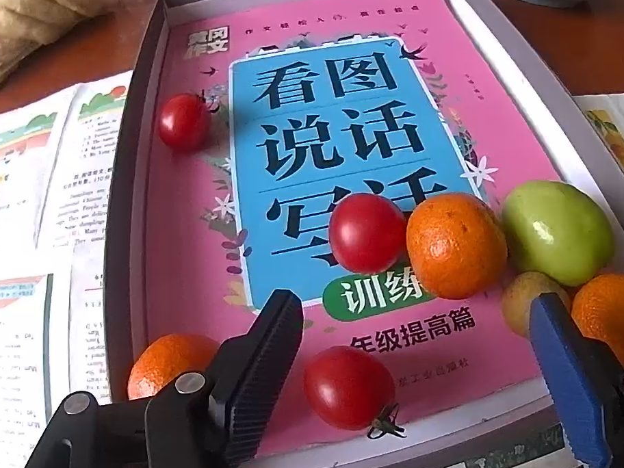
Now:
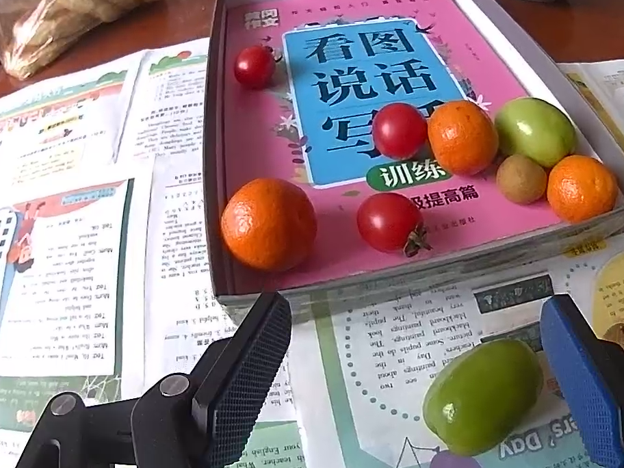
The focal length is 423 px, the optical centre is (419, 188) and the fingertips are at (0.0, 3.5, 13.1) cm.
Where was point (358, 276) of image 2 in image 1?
out of view
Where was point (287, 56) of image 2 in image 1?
[230, 98]
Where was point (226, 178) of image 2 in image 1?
[146, 293]
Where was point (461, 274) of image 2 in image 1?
[443, 463]
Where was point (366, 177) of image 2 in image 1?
[322, 298]
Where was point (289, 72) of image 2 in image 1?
[231, 124]
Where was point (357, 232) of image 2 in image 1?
[304, 396]
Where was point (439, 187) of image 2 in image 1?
[422, 312]
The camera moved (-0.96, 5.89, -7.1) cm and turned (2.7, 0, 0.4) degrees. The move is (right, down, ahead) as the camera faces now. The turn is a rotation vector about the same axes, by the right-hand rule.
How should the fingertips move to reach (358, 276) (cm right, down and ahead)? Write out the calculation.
Same point in image 1: out of view, so can't triangulate
Depth ≈ 16.3 cm
Right of the camera = (x − centre x) × depth ÷ focal length = (358 − 419) × 16.3 ÷ 423 = -2.4 cm
Down from the camera = (y − centre y) × depth ÷ focal length = (276 − 188) × 16.3 ÷ 423 = 3.4 cm
Offset = (right, down, depth) − fingertips = (-2.4, 3.4, 16.3) − (0.0, 3.5, 13.1) = (-2.4, -0.1, 3.2) cm
Between the fingers? no
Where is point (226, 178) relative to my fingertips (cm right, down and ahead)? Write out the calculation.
Same point in image 1: (146, 293)
Lens distortion: too large to triangulate
Depth ≈ 22.0 cm
Right of the camera ≈ -10.8 cm
Down from the camera ≈ -0.6 cm
Offset = (right, down, depth) − fingertips = (-10.8, -0.6, 22.0) − (0.0, 3.5, 13.1) = (-10.8, -4.1, 8.9) cm
Between the fingers? no
